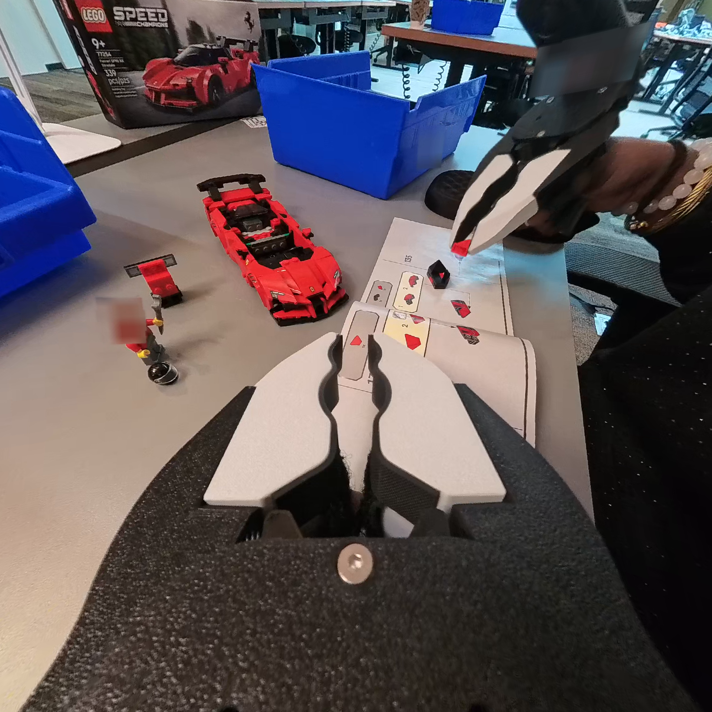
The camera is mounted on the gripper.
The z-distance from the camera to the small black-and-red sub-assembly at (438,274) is 27.7cm.
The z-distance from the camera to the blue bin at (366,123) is 32.6cm.
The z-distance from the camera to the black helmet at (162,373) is 18.6cm.
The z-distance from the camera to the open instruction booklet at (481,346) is 19.6cm.
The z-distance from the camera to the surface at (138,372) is 19.3cm.
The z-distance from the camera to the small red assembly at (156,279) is 21.3cm.
